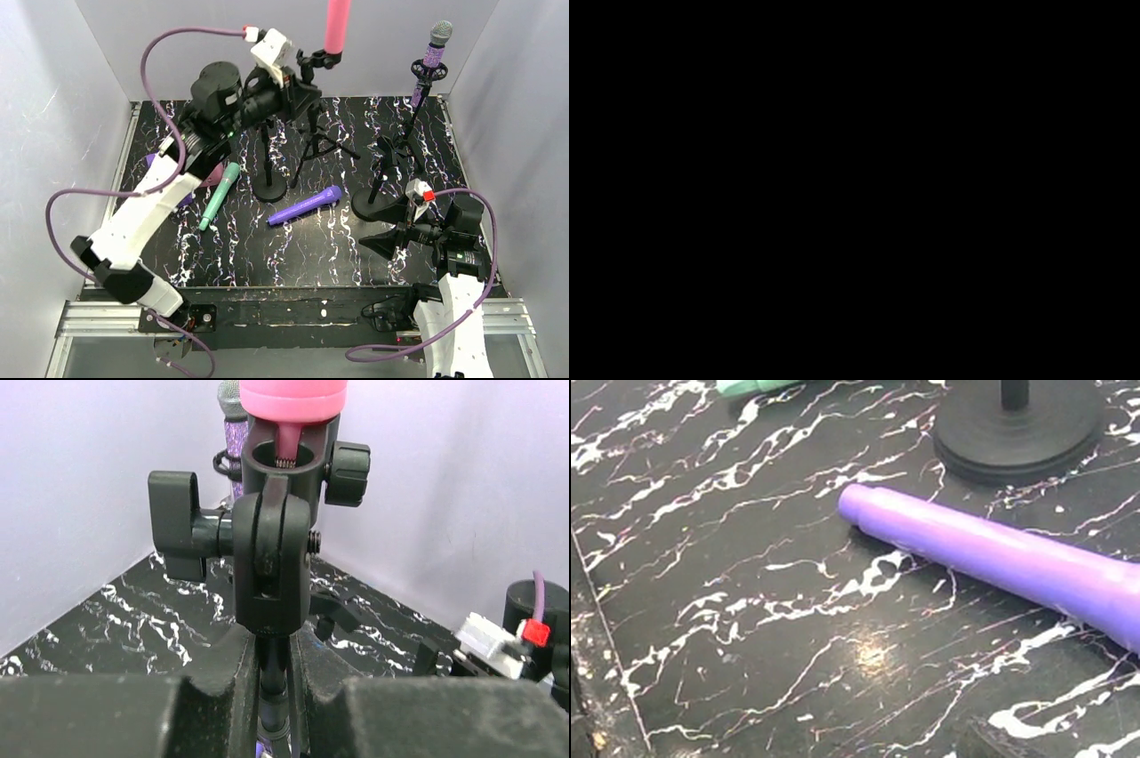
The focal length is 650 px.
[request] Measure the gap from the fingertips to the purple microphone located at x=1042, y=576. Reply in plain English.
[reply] Distance from the fingertips to the purple microphone located at x=1042, y=576: 240 mm.
